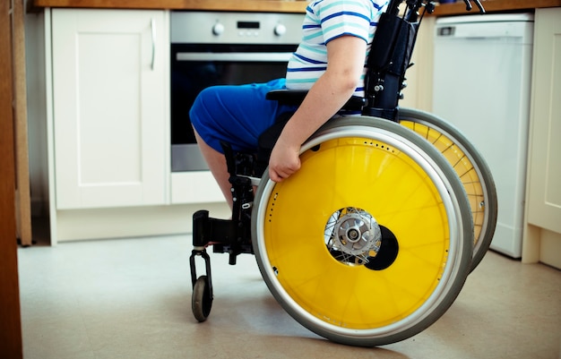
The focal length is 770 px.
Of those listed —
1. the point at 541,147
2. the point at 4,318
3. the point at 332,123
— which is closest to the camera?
the point at 4,318

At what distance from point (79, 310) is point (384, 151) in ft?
3.04

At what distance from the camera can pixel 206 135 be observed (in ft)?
6.40

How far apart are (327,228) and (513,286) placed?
819 millimetres

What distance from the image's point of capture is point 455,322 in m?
1.93

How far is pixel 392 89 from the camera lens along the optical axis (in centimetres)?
171

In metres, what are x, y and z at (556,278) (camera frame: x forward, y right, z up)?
(2.32, 0.83, -0.30)

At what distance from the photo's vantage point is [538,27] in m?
2.34

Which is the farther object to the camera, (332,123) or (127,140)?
(127,140)

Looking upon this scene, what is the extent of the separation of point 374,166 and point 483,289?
30.6 inches

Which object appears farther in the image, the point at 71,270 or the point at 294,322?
the point at 71,270

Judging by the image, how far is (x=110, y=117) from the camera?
2.65m

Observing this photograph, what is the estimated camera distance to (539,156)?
2.38m

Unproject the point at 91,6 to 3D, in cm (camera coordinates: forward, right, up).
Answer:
(256, -62, 57)

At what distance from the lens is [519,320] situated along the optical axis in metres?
1.95

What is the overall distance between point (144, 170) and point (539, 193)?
132cm

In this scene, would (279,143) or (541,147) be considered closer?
(279,143)

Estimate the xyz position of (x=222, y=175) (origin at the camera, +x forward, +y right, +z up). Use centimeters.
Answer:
(201, -15, 1)

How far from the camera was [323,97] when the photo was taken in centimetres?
159

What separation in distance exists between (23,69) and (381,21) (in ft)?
4.59

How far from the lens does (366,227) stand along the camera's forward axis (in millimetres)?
1642

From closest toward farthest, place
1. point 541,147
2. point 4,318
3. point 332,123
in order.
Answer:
point 4,318, point 332,123, point 541,147

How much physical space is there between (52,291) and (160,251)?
0.52 metres
